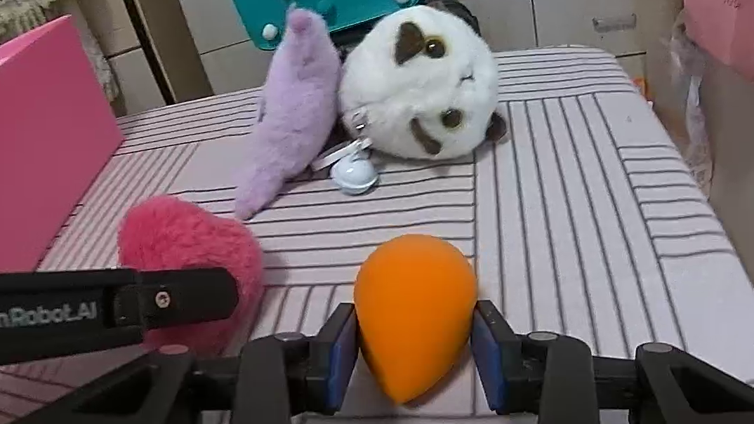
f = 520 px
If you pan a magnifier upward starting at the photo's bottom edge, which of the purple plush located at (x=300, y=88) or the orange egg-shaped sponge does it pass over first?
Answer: The orange egg-shaped sponge
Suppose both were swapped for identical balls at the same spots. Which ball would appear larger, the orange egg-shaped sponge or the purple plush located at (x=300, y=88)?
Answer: The orange egg-shaped sponge
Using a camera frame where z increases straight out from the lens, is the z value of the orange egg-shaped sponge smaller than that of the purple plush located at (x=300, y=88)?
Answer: Yes
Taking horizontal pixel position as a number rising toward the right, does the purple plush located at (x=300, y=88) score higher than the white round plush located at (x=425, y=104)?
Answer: No
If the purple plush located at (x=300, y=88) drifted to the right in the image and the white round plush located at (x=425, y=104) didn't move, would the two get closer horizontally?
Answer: Yes
